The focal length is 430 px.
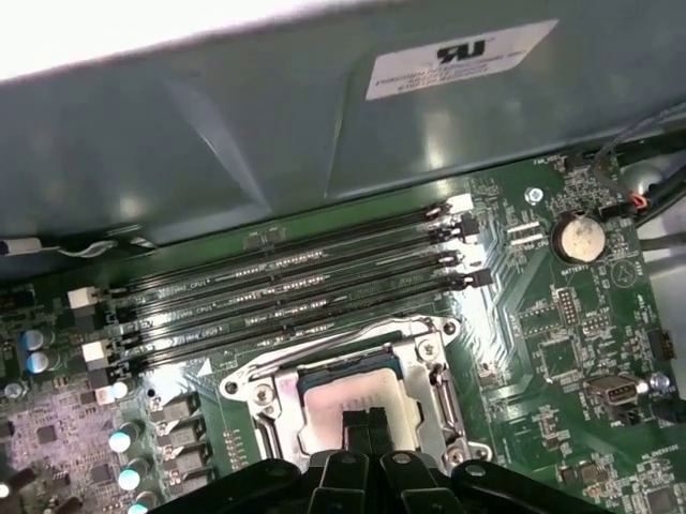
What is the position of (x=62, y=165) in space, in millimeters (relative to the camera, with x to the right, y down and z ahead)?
(-53, -18, 81)

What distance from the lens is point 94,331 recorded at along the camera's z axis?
0.15 metres

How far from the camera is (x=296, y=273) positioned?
0.18 metres

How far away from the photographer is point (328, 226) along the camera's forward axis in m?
0.18

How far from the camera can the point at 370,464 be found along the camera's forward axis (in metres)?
0.11

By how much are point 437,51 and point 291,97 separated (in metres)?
0.03

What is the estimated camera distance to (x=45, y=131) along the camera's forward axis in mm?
66

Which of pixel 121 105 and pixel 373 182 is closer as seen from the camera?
pixel 121 105

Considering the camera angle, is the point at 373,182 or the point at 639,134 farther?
the point at 639,134

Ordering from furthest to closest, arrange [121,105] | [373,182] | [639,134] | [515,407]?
[639,134] → [515,407] → [373,182] → [121,105]

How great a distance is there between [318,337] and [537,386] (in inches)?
3.86

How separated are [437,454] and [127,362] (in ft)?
0.42

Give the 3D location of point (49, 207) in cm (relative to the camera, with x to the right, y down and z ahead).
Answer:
(-7.2, -1.3, 10.4)

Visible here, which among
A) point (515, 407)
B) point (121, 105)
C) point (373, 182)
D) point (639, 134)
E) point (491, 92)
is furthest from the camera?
point (639, 134)

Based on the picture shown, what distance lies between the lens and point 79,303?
0.503 feet

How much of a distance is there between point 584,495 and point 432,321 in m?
0.10

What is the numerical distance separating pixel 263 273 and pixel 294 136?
93mm

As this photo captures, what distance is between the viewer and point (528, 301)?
7.31 inches

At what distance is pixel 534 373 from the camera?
18.5 centimetres

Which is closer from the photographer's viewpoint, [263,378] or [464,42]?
[464,42]

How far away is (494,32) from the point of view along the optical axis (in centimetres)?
6.5

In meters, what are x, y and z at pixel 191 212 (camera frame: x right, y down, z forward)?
(-0.051, -0.017, 0.146)

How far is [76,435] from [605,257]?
23.6 centimetres
